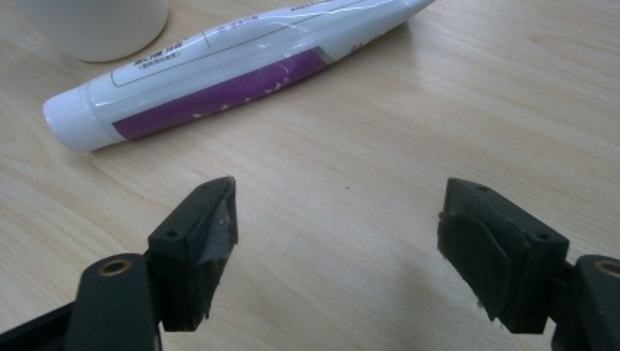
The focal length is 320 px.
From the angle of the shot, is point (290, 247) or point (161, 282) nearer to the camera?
point (161, 282)

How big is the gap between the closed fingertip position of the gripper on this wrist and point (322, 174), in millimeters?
31

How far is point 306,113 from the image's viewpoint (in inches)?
6.24

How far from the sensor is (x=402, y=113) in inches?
6.10

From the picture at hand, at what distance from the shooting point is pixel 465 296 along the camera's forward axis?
11.6 cm

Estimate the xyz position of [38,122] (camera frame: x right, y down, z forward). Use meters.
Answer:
(-0.142, -0.029, 0.166)

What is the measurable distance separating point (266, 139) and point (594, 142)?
14.8 cm

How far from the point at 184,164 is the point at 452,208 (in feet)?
0.380

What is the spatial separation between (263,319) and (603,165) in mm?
155

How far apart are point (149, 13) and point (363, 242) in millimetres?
172

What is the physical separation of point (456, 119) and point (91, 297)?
15.4 centimetres

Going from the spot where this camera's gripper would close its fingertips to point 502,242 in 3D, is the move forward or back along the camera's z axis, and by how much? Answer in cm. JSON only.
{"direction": "back", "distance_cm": 4.1}

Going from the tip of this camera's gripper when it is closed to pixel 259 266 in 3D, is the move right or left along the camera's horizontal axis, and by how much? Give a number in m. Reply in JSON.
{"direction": "left", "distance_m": 0.028}

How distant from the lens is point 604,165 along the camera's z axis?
0.135 meters

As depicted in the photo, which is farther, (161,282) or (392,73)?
(392,73)

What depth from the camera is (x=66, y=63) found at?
7.34 inches

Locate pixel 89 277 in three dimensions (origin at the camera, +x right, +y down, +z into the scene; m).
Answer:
(-0.042, 0.019, 0.060)

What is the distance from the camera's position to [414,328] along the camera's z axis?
0.369 feet

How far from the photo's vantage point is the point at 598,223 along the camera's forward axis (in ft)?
0.408

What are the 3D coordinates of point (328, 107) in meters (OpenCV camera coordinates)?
(0.010, -0.035, 0.159)

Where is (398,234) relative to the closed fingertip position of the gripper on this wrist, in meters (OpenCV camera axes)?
(0.027, 0.015, 0.016)

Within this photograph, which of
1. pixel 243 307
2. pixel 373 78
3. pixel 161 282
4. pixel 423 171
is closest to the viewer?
pixel 161 282

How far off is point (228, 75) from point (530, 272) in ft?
0.443

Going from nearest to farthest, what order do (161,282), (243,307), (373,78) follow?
(161,282) → (243,307) → (373,78)

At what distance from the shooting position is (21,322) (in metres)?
0.120

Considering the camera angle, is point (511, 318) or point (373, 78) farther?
point (373, 78)

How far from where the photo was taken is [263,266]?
12.5 centimetres
